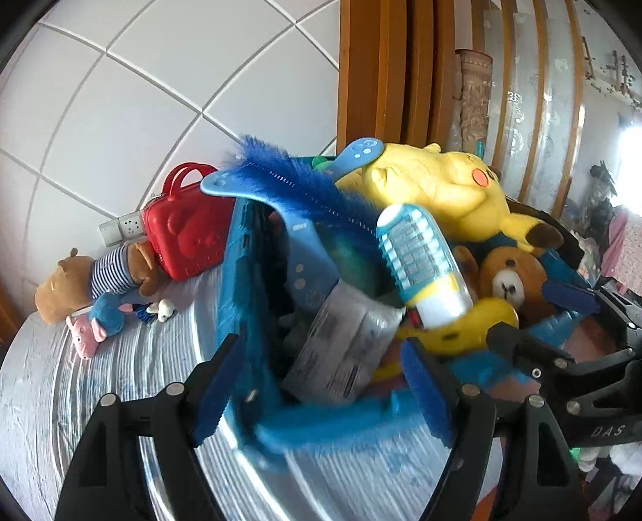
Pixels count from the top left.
<question>How much more distant than the blue basket located at (238,282) is the spot at pixel (246,176)? Roughly is fine.</question>
<answer>127 millimetres</answer>
<question>The spot at pixel (406,259) or the spot at pixel (343,465): which one is farther away from the camera?</question>
<answer>The spot at pixel (343,465)</answer>
<question>Estimate the distance between the camera and the spot at pixel (301,209). Roughly is fine.</question>
<answer>279 millimetres</answer>
<question>depth from camera for the spot at pixel (341,245)
Roughly is fine.</question>
<answer>266 millimetres</answer>
<question>Is the spot at pixel (255,192) nearer than 440 millimetres to the camera or not? (yes/no)</question>
<answer>Yes</answer>
<question>What's the distance to the spot at pixel (335,162) from the camera position? Roughly is fine.</question>
<answer>321 millimetres</answer>
<question>How far is it from the spot at pixel (341,245) over to the blue basket located at (238,282)? Roughly is fine.</question>
<answer>123 millimetres</answer>
